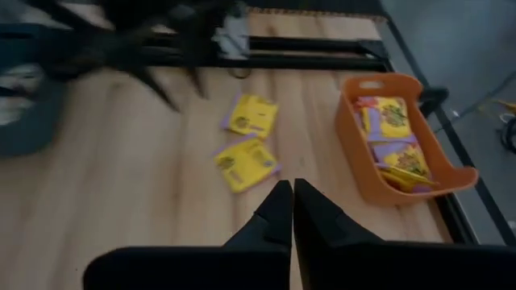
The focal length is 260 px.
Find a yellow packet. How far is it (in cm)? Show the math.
Position in the image: (246, 162)
Edges: (222, 175), (267, 150)
Span in the image = sqrt((267 - 222)^2 + (175 - 150)^2) = 51 px
Physical span: about 7.7 cm
Distance from the camera = focal length * physical span / span in the image = 260 * 7.7 / 51 = 39.3 cm
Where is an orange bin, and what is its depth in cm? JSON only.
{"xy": [382, 84], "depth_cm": 44.0}
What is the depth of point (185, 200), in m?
0.361
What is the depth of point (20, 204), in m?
0.336
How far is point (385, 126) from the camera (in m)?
0.403
